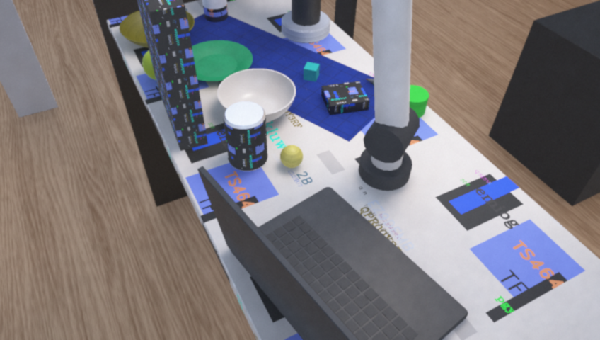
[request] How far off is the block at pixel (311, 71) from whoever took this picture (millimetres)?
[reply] 1069 mm.
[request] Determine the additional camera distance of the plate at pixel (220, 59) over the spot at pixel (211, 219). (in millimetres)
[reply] 330 mm.
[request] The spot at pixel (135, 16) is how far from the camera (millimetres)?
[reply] 1215 mm.
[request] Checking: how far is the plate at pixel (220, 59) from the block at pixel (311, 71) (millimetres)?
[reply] 228 mm.
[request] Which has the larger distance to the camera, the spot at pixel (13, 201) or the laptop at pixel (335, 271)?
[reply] The spot at pixel (13, 201).
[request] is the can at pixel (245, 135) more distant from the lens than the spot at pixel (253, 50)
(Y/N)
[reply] N.
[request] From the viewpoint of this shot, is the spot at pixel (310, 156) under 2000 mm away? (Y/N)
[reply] Y.
